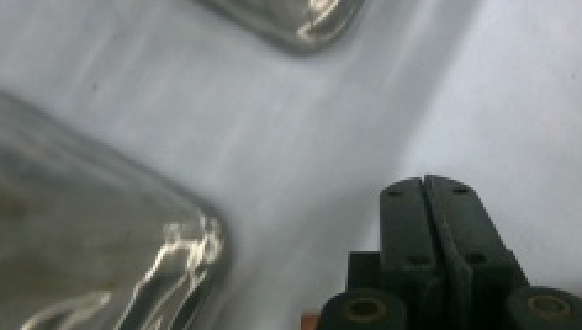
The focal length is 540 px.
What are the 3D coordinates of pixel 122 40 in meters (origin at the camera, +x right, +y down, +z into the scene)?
(-0.035, -0.026, 0.121)

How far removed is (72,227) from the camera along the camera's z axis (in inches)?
4.20

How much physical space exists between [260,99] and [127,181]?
3.2cm

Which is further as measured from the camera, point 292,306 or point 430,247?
point 292,306

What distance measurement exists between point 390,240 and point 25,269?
6.5 centimetres

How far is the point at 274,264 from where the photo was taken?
11.2cm

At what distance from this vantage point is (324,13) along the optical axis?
0.373ft

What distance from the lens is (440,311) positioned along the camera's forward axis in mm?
70

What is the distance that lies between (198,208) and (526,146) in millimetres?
70

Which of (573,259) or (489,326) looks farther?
(573,259)

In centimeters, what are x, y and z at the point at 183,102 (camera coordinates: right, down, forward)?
(-2.2, -1.3, 11.8)

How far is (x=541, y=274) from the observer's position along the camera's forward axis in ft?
0.342

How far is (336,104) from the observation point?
114mm

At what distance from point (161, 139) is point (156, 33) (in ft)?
0.074

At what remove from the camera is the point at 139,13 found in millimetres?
121

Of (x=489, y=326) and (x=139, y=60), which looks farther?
(x=139, y=60)

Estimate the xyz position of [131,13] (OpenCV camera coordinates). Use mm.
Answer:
(-33, -32, 121)

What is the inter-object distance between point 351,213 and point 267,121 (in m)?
0.026

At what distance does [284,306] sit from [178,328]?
0.068 ft

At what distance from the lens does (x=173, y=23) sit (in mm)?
120

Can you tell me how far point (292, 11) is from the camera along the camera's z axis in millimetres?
115
